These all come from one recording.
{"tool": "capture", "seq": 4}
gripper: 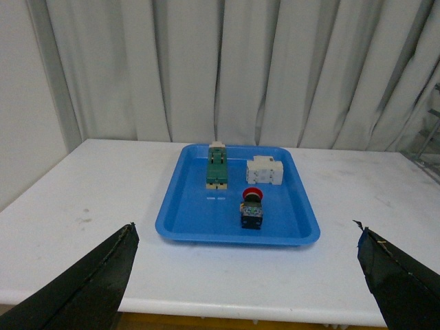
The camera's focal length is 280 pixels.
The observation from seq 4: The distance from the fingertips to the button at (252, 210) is 0.37 m.
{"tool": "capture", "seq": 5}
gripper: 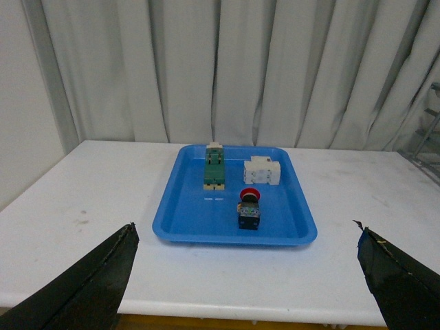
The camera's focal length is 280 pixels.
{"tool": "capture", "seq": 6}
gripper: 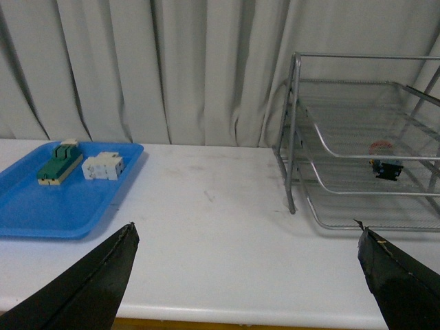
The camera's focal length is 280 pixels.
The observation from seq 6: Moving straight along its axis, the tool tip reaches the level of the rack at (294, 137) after 0.40 m.
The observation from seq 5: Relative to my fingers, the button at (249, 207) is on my right.
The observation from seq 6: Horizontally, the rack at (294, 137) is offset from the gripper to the right.
